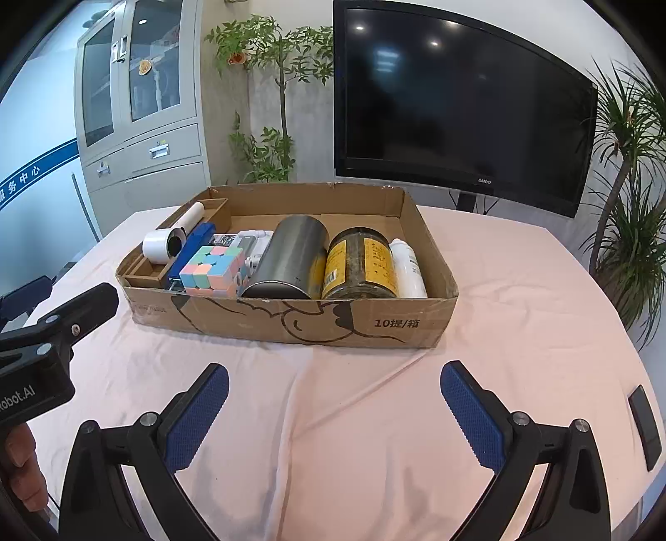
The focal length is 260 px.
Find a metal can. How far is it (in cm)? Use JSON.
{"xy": [291, 257], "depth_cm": 32.8}
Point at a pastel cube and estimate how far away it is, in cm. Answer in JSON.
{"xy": [212, 266], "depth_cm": 29.1}
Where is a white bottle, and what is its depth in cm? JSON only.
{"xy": [407, 270], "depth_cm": 34.6}
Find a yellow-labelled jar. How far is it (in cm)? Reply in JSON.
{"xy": [361, 266], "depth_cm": 31.1}
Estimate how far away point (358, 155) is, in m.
0.850
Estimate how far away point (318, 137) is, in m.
1.037
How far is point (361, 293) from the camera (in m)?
0.291
